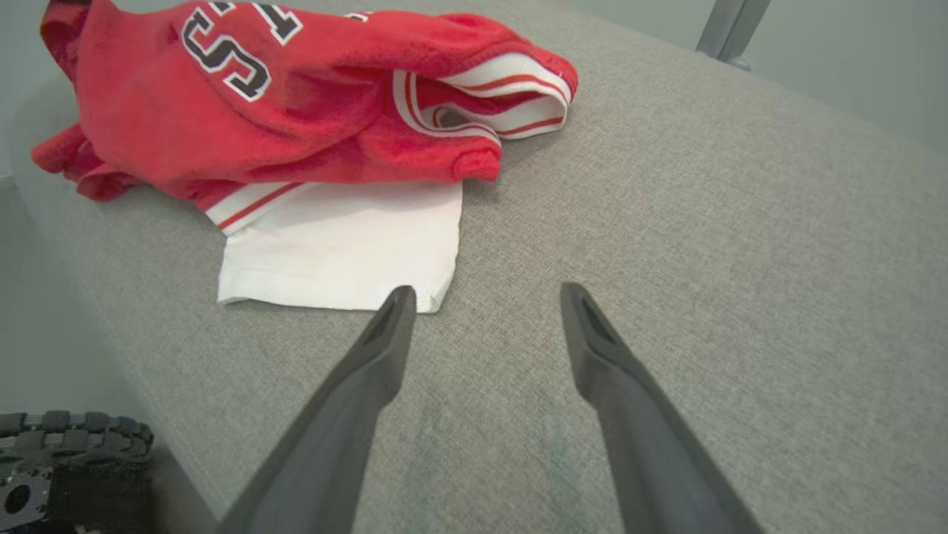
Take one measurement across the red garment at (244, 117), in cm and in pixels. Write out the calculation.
Real span ≈ 27.2 cm
Opposite edges: (81, 110), (538, 132)
Span in pixels = √((538 - 81)² + (132 - 110)²) = 458 px
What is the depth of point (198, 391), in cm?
17.4
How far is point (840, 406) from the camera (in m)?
0.140
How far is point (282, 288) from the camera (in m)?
0.183
